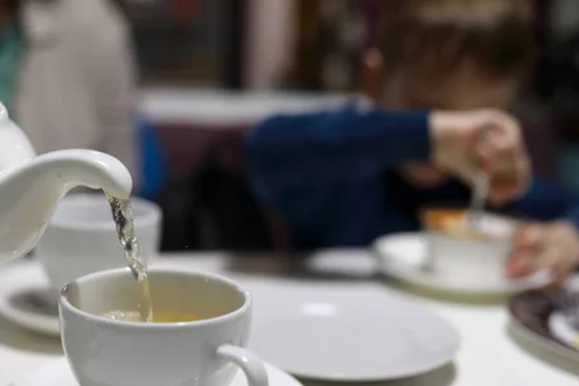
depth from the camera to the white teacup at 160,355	51.8 cm
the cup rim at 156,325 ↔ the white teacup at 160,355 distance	1.5 cm
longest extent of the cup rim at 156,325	8.9 cm
